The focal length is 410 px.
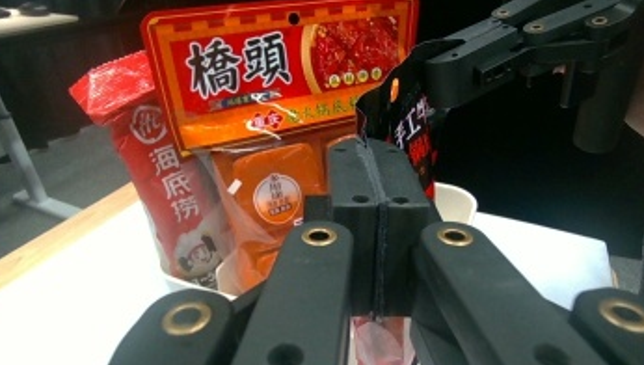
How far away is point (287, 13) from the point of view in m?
0.264

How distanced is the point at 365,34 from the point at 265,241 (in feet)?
0.535

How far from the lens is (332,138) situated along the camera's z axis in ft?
0.974

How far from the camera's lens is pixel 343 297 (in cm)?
6.2

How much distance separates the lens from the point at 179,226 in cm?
30.0

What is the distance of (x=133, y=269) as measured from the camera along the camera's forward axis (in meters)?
0.394

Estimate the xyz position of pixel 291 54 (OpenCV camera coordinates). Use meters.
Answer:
(-0.020, -0.085, 0.273)

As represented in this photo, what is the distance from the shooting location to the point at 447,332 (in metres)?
0.073

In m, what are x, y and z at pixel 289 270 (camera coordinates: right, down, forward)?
(-0.006, 0.015, 0.069)

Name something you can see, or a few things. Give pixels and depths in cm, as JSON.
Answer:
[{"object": "red packet", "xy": [161, 185], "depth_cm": 28.3}]

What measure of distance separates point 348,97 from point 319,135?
1.40 inches

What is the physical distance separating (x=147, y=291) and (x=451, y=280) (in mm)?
361

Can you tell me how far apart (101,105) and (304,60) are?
0.421ft

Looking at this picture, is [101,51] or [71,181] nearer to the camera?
[71,181]

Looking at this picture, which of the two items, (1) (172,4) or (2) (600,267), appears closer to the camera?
(2) (600,267)

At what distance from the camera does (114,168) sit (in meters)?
1.928

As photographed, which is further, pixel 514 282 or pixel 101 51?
pixel 101 51

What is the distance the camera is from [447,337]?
0.242ft
